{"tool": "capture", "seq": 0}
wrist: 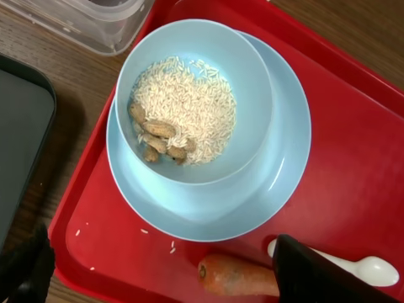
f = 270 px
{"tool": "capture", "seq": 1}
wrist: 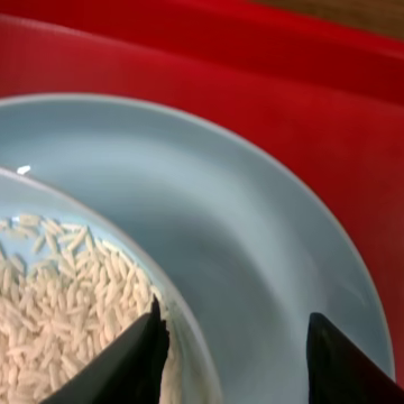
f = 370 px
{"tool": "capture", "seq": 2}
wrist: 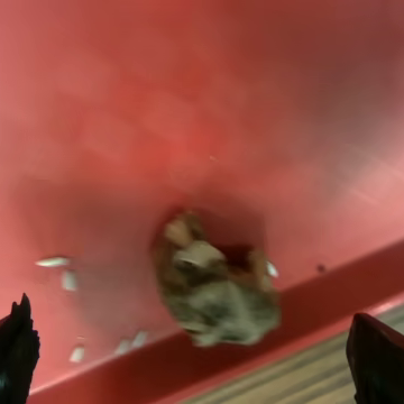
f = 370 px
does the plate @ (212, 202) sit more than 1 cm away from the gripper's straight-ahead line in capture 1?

Yes

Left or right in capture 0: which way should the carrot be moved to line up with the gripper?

Left

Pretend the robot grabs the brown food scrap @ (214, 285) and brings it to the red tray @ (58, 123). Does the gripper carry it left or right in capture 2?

Left

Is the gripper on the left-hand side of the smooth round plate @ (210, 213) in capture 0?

Yes

